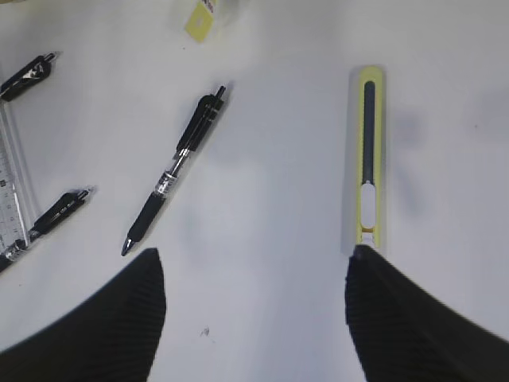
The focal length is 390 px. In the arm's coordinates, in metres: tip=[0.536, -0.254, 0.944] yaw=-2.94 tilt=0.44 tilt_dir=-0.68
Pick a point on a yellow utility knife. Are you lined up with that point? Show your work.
Yellow utility knife: pixel (371, 79)
Spot straight below the gripper: (310, 192)
Error right in the picture: about 0.038 m
Error up in the picture: about 0.075 m
Picture right, in the arm's axes = (cos(yaw), sin(yaw)) = (cos(-2.94), sin(-2.94)) = (-0.980, -0.200)
Picture up, in the arm's axes = (-sin(yaw), cos(yaw)) = (0.200, -0.980)
Move = error right * picture right + error up * picture up = 0.038 * (-0.980, -0.200) + 0.075 * (0.200, -0.980) = (-0.022, -0.081) m
New position = tip + move = (0.536, -0.254) + (-0.022, -0.081) = (0.514, -0.335) m
Distance to move = sqrt((-0.022)^2 + (-0.081)^2) = 0.084 m
Lined up (within 0.02 m)? 0.084 >= 0.02, so no
